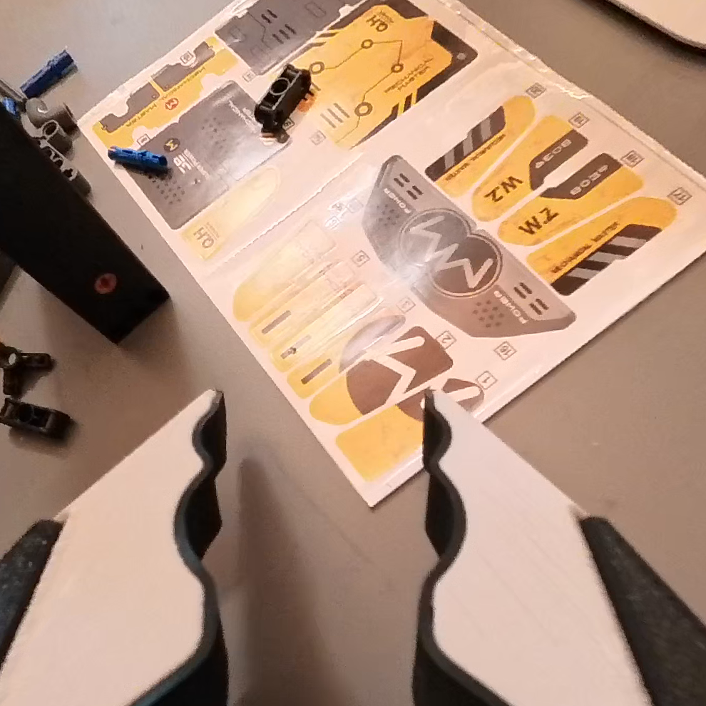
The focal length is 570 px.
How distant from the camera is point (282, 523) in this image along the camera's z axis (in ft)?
0.488

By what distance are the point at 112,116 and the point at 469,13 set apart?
0.439 feet

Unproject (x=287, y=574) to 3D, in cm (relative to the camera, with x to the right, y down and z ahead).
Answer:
(-1.7, 6.0, 14.2)

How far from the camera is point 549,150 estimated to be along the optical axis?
0.189m

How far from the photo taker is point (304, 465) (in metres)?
0.156

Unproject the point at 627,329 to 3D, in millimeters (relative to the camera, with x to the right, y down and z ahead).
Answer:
(72, -3, 157)

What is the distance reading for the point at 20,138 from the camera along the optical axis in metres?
0.133

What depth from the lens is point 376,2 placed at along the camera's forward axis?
0.233 metres

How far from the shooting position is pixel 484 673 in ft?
0.210

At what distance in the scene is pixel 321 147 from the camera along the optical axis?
20.7 cm

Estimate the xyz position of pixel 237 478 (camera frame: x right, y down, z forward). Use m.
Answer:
(-0.033, 0.037, 0.157)

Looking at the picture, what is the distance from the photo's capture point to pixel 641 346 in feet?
0.506

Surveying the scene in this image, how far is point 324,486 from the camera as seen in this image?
0.497 feet
